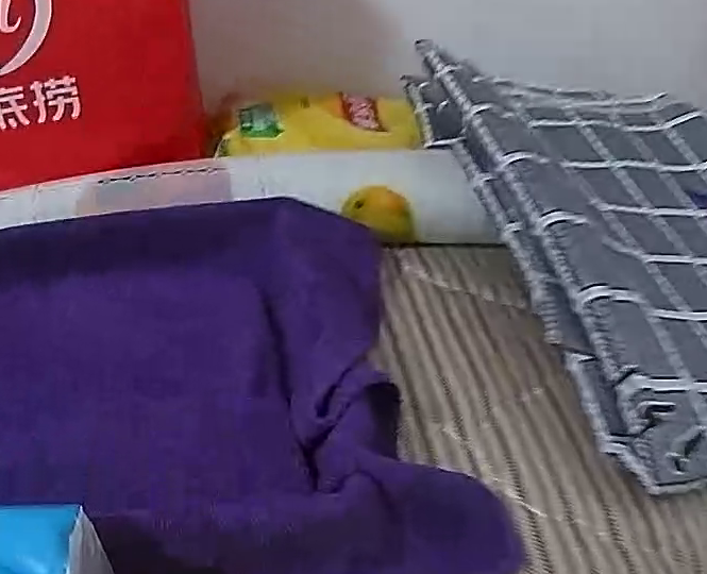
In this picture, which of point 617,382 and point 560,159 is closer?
point 617,382

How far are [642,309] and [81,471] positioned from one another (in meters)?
0.238

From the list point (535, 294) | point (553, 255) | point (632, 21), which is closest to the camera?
point (553, 255)

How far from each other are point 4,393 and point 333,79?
1.121 ft

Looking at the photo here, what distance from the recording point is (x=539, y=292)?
301 millimetres

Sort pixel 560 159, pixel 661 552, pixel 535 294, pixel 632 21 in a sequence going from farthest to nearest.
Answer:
pixel 632 21, pixel 560 159, pixel 535 294, pixel 661 552

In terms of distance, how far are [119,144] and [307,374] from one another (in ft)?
0.723

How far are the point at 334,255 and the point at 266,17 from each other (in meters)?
0.241

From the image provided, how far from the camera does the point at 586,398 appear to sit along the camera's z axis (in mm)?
266

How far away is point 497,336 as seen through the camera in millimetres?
315

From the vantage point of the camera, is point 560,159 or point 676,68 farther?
point 676,68

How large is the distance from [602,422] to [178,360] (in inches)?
7.10

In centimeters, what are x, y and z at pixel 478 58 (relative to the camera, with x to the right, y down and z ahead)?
(10.5, -18.5, 49.7)

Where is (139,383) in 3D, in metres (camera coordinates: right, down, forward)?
(-0.088, 0.039, 0.259)

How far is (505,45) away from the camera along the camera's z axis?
494 millimetres

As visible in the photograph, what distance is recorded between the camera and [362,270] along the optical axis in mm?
316

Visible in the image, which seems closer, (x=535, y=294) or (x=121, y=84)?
(x=535, y=294)

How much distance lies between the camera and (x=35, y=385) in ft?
0.839

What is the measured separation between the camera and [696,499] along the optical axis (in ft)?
0.755

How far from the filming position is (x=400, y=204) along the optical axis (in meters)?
0.362

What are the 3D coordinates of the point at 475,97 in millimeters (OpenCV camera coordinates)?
(71, -108, 353)

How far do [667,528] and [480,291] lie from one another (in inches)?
6.43

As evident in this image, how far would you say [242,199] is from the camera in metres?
0.342
